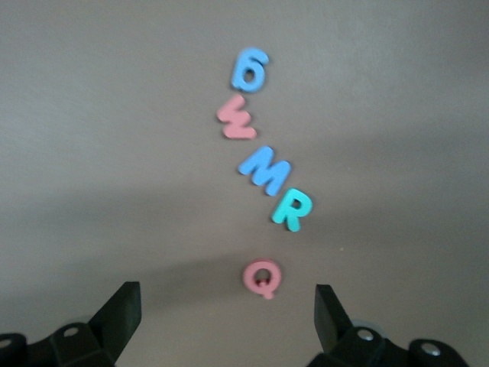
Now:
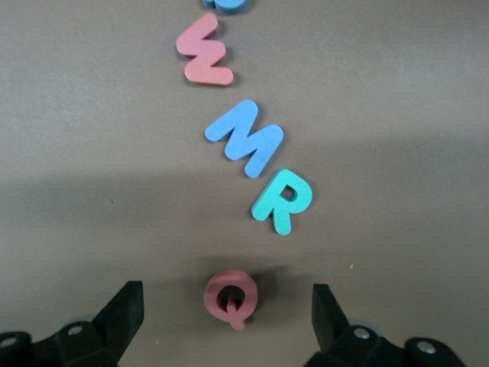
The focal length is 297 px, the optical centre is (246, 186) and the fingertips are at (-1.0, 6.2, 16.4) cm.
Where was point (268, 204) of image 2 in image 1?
[282, 212]
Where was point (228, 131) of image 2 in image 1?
[253, 166]
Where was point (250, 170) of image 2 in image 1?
[269, 191]
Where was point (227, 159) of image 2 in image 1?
[254, 184]
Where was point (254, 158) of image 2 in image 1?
[271, 183]
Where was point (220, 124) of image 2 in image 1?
[248, 162]
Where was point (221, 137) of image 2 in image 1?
[249, 171]
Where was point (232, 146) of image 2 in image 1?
[257, 176]
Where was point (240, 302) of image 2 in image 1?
[268, 279]
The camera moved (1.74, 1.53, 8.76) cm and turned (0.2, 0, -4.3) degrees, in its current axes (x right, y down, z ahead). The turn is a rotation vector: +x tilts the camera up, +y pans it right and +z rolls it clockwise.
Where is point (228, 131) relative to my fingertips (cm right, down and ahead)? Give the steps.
In image 1: (253, 166)
Lens distortion: small
Corrected for the turn = (253, 166) rotated by (-0.2, 0, 4.3) degrees = (254, 168)
Parallax in y = 168 - 131 = 37 px
Pixels from centre = 168 - 186 = -18 px
Depth = (focal length × move down - pixels from centre × move ahead) / parallax = (297 × 1.53 - (-18) × 8.76) / 37 = (454.41 - (-157.68)) / 37 = 612.09 / 37 = 16.5 cm
Right of the camera = (x - centre x) × depth / focal length = (228 - 246) × 16.5 / 297 = -1.0 cm
Down from the camera = (y - centre y) × depth / focal length = (131 - 186) × 16.5 / 297 = -3.1 cm
Offset = (right, down, depth) - fingertips = (-1.0, -3.1, 16.5) - (-1.0, 6.2, 16.4) = (0.0, -9.3, 0.1) cm
Between the fingers? no
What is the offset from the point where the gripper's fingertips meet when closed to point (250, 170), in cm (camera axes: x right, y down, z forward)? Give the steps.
In image 1: (269, 191)
Lens distortion: small
Corrected for the turn = (269, 191) rotated by (-0.2, 0, 4.3) degrees = (269, 194)
Parallax in y = 194 - 170 = 24 px
Pixels from centre = 194 - 186 = 8 px
Depth = (focal length × move down - pixels from centre × move ahead) / parallax = (297 × 1.53 - 8 × 8.76) / 24 = (454.41 - 70.08) / 24 = 384.33 / 24 = 16.0 cm
Right of the camera = (x - centre x) × depth / focal length = (250 - 246) × 16.0 / 297 = 0.2 cm
Down from the camera = (y - centre y) × depth / focal length = (170 - 186) × 16.0 / 297 = -0.9 cm
Offset = (right, down, depth) - fingertips = (0.2, -0.9, 16.0) - (-1.0, 6.2, 16.4) = (1.2, -7.1, -0.4) cm
Between the fingers? no
